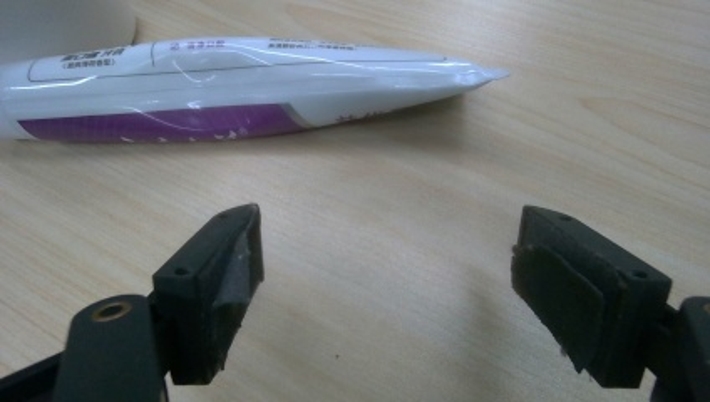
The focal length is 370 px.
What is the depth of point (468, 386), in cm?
10.9
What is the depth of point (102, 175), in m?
0.146
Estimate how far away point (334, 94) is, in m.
0.129
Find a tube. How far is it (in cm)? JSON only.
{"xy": [226, 89], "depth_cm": 13.2}
